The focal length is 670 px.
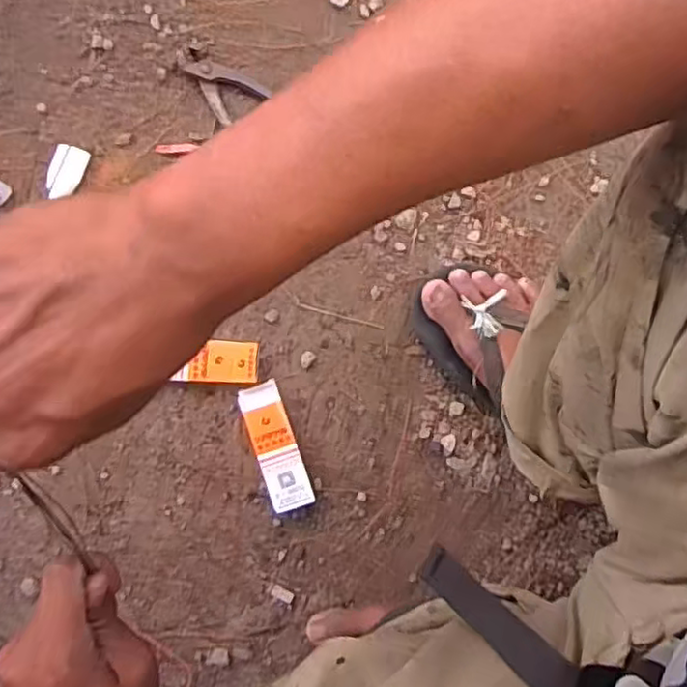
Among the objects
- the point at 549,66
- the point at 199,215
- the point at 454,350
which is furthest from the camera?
the point at 454,350

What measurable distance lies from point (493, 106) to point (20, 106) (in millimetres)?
614

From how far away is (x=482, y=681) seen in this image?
0.389m

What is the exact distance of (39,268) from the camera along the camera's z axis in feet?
0.776

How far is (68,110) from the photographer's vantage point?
26.36 inches

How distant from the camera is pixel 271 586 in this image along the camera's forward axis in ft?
2.180

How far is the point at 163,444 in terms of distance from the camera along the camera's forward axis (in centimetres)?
66.4

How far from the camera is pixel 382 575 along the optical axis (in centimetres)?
67.0

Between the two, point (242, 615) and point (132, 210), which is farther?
point (242, 615)

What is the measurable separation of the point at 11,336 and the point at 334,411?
45.0cm

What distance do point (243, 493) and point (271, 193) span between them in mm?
489

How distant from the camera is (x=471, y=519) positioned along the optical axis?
673 mm

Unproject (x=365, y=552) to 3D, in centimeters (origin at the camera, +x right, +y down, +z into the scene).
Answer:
(2.2, 20.7, 67.1)

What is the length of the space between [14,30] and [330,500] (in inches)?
22.10

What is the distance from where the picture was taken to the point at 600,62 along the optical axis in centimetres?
18.9

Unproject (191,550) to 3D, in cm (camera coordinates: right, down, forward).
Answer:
(-14.8, 20.2, 66.1)

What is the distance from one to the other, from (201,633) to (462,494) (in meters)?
0.290

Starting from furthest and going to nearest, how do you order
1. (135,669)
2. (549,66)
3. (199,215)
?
(135,669) > (199,215) > (549,66)

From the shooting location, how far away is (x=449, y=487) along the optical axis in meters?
0.671

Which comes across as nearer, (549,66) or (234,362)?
(549,66)

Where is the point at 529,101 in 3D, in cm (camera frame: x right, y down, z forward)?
(5.5, -7.1, 19.9)

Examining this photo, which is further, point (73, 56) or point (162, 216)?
point (73, 56)

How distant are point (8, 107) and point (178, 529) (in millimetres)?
450
